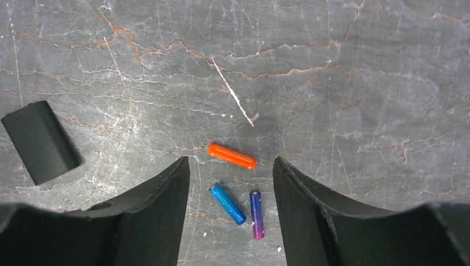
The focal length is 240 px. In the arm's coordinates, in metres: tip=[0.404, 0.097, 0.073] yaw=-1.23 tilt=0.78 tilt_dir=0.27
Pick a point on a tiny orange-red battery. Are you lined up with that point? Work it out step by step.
Tiny orange-red battery: pixel (218, 152)
Where the gripper would land if it went straight down: (227, 146)
Gap right in the image ~ -0.007 m
Gap up in the image ~ -0.005 m
Image right, in the arm's axes = (cos(yaw), sin(yaw)) = (cos(-1.23), sin(-1.23)) = (0.334, -0.942)
Image up, in the arm's axes = (-sin(yaw), cos(yaw)) = (0.942, 0.334)
Move = gap right * image right + gap up * image up = -0.007 * (0.334, -0.942) + (-0.005) * (0.942, 0.334) = (-0.007, 0.005) m
Goal = tip + move = (0.404, 0.097) + (-0.007, 0.005) = (0.397, 0.102) m
Length of the move = sqrt((-0.007)**2 + 0.005**2) = 0.009 m
Lined up (within 0.02 m)? 0.009 < 0.02, so yes
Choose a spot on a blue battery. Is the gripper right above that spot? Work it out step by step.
Blue battery: pixel (216, 189)
Where the gripper would land if it went straight down: (227, 146)
Gap right in the image ~ -0.009 m
Gap up in the image ~ -0.038 m
Image right, in the arm's axes = (cos(yaw), sin(yaw)) = (cos(-1.23), sin(-1.23)) = (0.334, -0.942)
Image up, in the arm's axes = (-sin(yaw), cos(yaw)) = (0.942, 0.334)
Move = gap right * image right + gap up * image up = -0.009 * (0.334, -0.942) + (-0.038) * (0.942, 0.334) = (-0.039, -0.004) m
Goal = tip + move = (0.404, 0.097) + (-0.039, -0.004) = (0.365, 0.093) m
Length of the move = sqrt((-0.039)**2 + (-0.004)**2) = 0.039 m
Lined up (within 0.02 m)? 0.039 >= 0.02, so no
